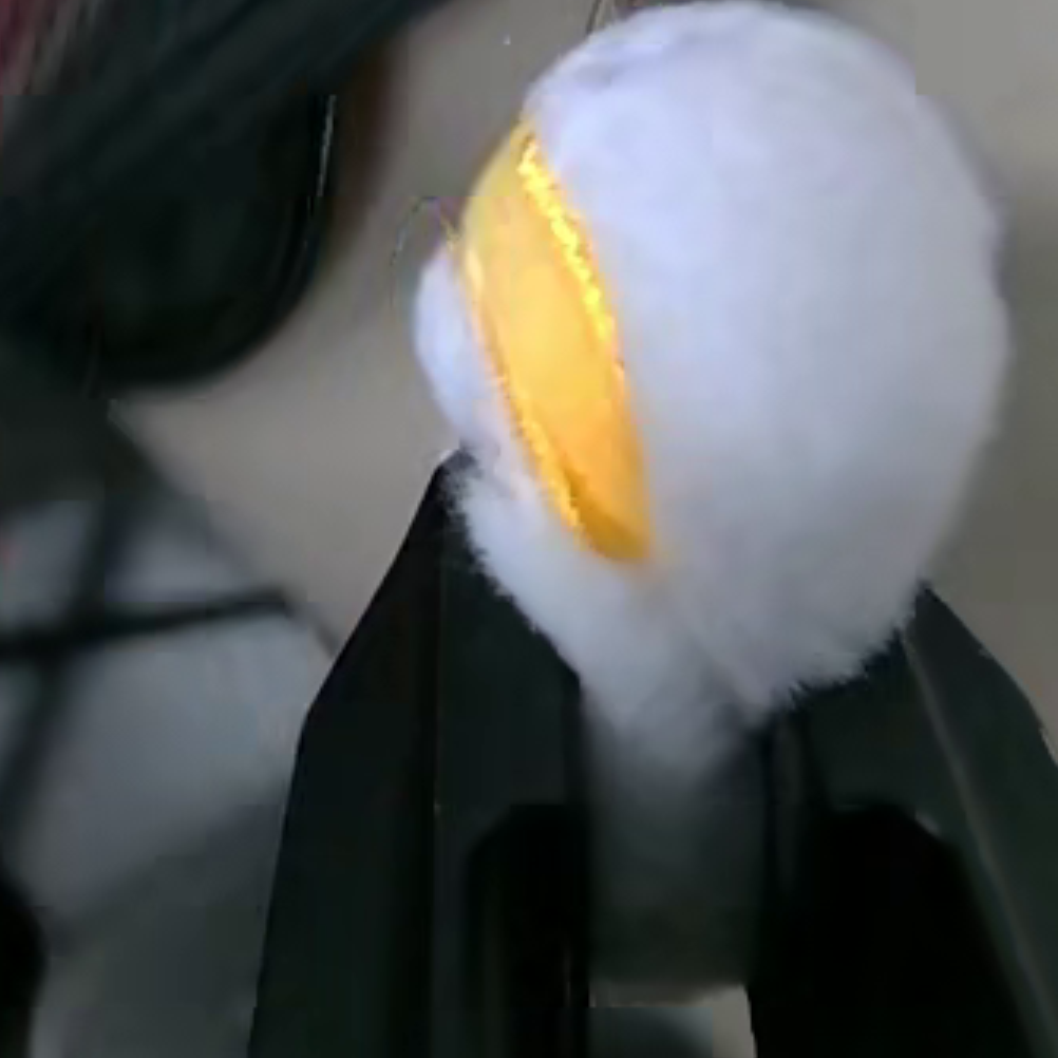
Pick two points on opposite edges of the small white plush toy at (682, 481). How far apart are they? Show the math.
Real span ≈ 3.0 cm
Edges: (424, 360), (914, 590)
Span in pixels = √((914 − 424)² + (590 − 360)²) = 541 px
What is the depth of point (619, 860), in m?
0.063
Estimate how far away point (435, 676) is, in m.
0.063
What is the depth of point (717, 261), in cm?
6.1
